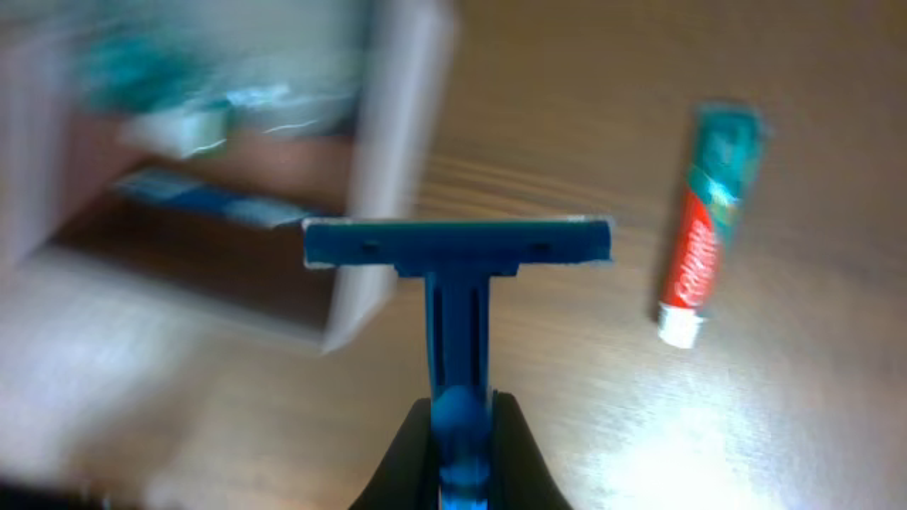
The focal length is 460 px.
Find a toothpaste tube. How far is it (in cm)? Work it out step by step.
Pixel: (729, 125)
Edges: (687, 347), (734, 105)
Apparent span = √((734 - 687)² + (347 - 105)²) = 247 px
Actual span ≈ 15.5 cm
Depth = focal length · actual span / apparent span = 460 · 15.5 / 247 = 28.9 cm
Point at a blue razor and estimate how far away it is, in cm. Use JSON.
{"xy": [455, 254], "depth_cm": 7.7}
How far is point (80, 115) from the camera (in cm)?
26.7
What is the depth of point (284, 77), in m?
0.194
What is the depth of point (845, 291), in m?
0.292
